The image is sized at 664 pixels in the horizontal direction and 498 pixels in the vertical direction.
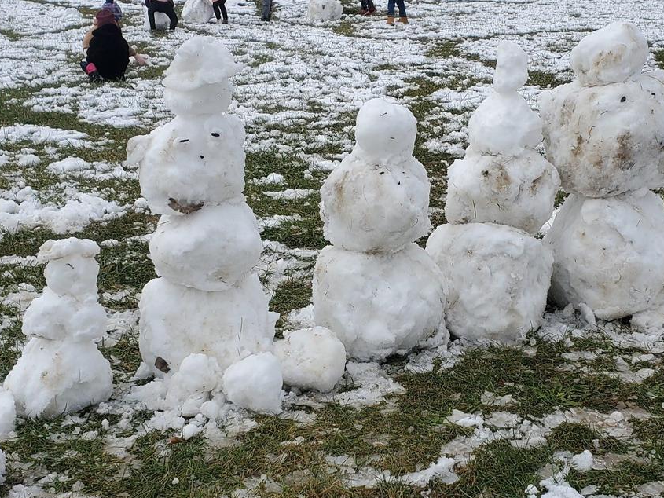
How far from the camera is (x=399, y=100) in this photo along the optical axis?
10.2 metres

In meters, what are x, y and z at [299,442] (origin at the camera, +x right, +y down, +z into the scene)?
(-0.12, 0.76, 3.60)

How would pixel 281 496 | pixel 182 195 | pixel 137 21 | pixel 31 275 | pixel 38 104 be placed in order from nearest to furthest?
pixel 281 496 < pixel 182 195 < pixel 31 275 < pixel 38 104 < pixel 137 21

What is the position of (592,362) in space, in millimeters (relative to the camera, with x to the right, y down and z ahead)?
(1206, 526, 4140)

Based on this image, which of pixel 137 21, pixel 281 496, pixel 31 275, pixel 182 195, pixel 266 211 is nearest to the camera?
pixel 281 496

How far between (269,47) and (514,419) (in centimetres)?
1073

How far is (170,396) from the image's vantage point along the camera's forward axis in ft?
12.7

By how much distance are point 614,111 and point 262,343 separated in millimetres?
1956

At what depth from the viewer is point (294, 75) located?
37.7 ft

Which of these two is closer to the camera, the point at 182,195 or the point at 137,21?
the point at 182,195

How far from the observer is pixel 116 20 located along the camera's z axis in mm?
11436

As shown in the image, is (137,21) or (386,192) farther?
(137,21)

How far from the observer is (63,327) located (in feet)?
12.6

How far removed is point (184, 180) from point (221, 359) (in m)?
0.79

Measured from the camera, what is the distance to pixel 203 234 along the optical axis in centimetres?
386

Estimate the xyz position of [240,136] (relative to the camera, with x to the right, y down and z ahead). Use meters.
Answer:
(-0.39, -0.49, 4.00)

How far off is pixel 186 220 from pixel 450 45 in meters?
10.3

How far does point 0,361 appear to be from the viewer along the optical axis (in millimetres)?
4384

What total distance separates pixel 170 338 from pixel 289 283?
1292mm

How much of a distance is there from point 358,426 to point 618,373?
48.8 inches

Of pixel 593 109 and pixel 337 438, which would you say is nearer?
pixel 337 438

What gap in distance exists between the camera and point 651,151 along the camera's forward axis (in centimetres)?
422

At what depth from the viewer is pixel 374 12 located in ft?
55.8
